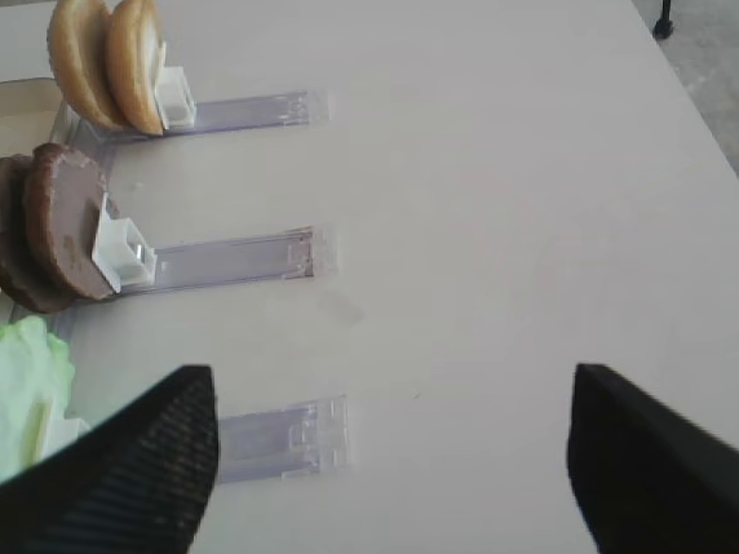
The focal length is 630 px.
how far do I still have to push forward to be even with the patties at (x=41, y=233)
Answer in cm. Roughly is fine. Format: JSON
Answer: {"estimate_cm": 20}
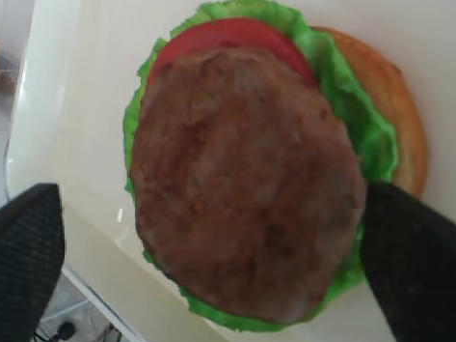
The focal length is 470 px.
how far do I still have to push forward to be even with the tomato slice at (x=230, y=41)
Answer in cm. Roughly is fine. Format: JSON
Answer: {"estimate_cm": 6}
